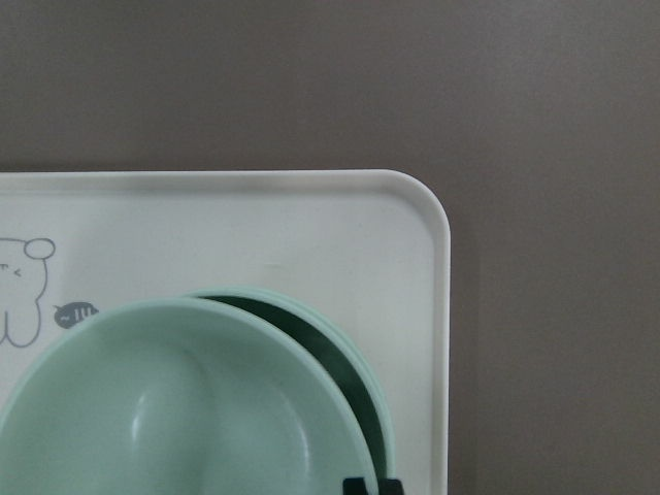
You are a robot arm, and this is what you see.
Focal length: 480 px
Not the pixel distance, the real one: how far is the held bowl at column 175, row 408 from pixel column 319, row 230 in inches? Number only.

4.3

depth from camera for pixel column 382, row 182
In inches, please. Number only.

9.6

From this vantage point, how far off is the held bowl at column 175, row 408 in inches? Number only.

8.3

